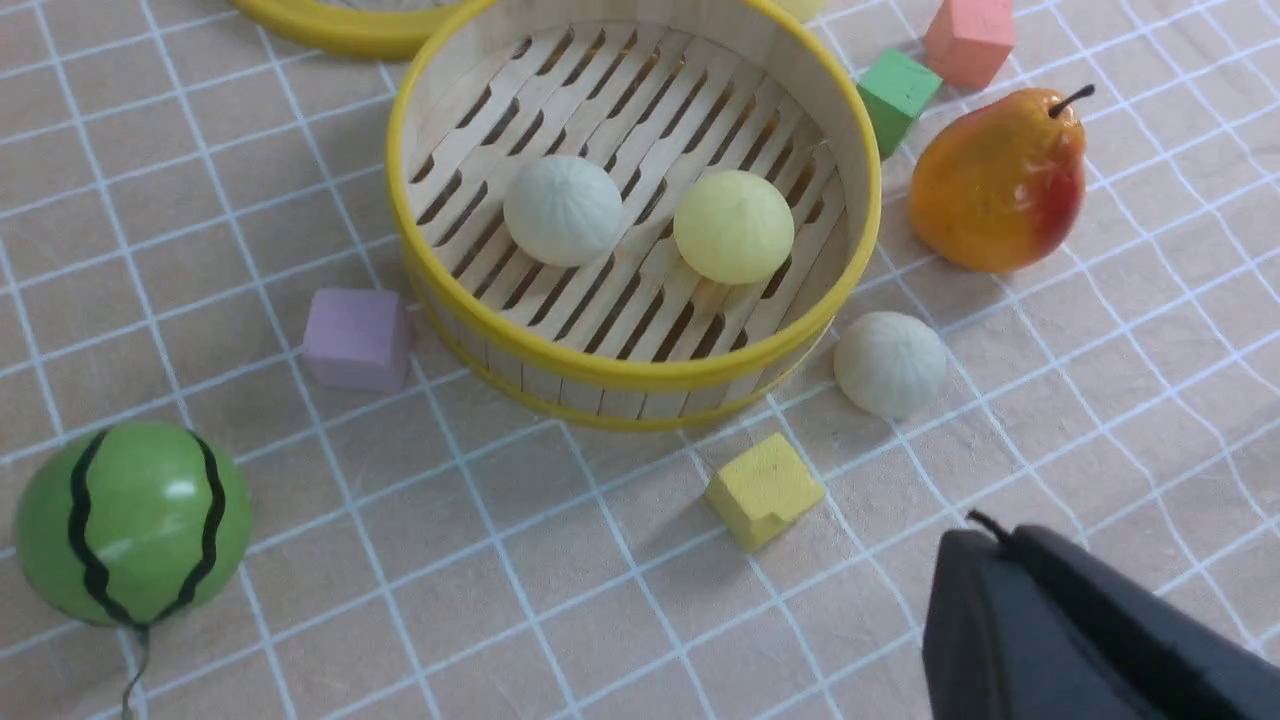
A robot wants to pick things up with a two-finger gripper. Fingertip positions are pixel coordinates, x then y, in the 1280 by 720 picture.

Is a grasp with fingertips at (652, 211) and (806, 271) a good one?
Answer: Yes

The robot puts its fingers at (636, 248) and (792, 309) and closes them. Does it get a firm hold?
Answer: No

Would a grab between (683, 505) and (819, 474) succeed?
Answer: Yes

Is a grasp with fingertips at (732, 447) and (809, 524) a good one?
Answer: Yes

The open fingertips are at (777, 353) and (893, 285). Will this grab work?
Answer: No

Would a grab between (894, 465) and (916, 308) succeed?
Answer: Yes

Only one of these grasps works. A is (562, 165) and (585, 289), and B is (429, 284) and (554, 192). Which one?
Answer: A

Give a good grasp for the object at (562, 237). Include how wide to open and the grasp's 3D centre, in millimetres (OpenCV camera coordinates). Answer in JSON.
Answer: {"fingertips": [[496, 263], [617, 177]], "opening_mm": 72, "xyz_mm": [-39, -69, 407]}

